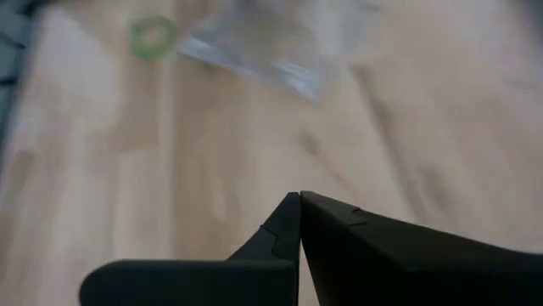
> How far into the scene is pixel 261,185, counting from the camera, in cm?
20.8 cm.
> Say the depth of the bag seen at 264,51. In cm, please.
25.8 cm.
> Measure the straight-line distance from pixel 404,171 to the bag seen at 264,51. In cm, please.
16.2 cm.
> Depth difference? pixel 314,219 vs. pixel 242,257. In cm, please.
2.3 cm.
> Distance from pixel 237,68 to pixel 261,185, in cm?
11.8 cm.
